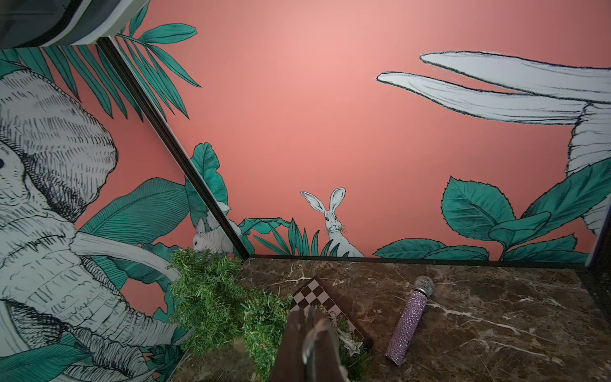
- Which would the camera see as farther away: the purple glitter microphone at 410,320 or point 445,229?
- Point 445,229.
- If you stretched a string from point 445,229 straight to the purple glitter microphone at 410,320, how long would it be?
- About 0.28 meters.
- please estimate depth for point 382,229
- About 0.74 meters.
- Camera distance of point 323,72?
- About 0.55 meters.
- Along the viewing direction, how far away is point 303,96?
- About 0.60 meters.
